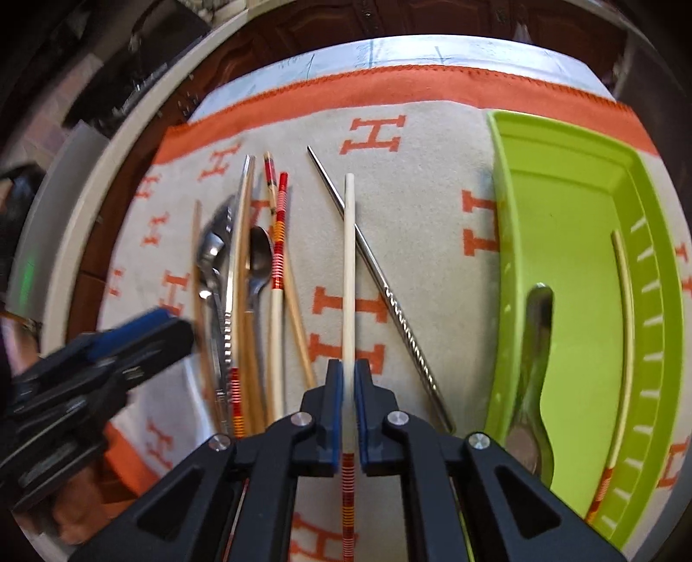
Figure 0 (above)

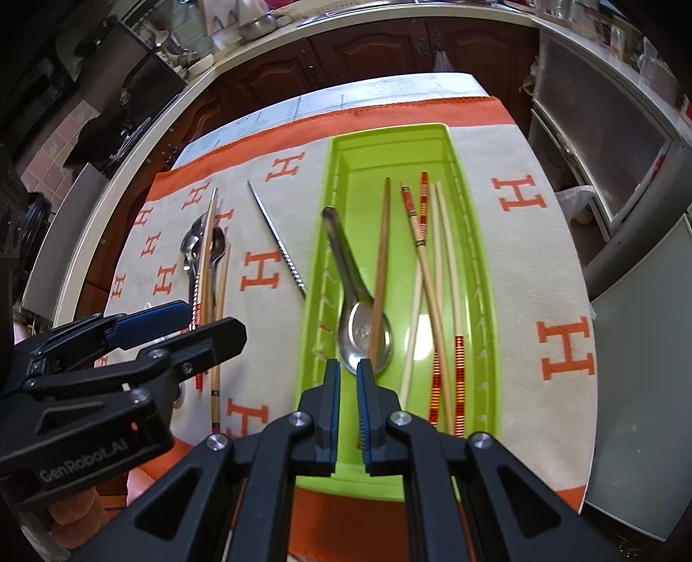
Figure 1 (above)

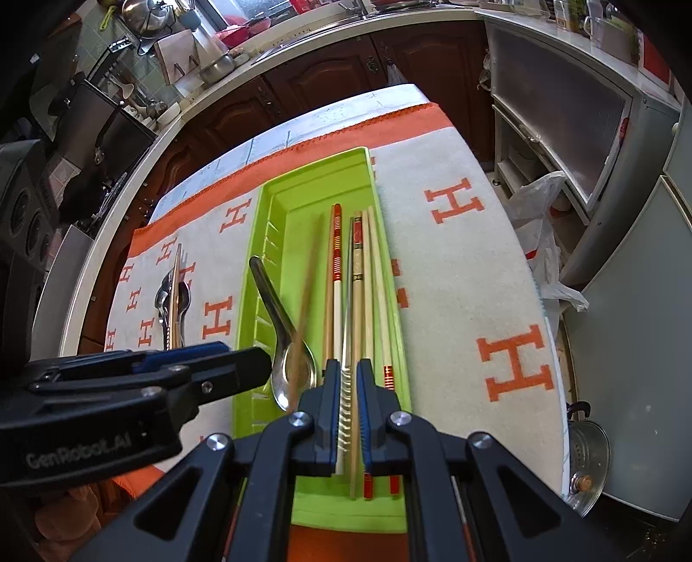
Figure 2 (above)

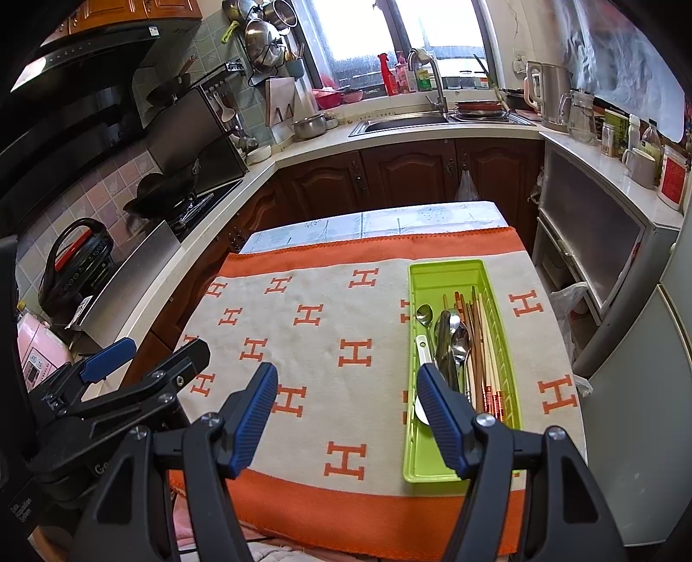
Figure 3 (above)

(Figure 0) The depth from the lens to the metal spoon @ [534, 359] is eighty-one millimetres.
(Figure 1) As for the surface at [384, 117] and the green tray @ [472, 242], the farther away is the surface at [384, 117].
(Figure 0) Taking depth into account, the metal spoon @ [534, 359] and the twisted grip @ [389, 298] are seventy-eight millimetres apart.
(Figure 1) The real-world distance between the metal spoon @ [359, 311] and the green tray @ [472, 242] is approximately ninety-four millimetres.
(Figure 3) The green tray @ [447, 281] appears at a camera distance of three hundred seventy-three millimetres.
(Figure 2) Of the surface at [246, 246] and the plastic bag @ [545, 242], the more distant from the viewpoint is the plastic bag @ [545, 242].
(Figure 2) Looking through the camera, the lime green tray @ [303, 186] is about two hundred fifty millimetres away.
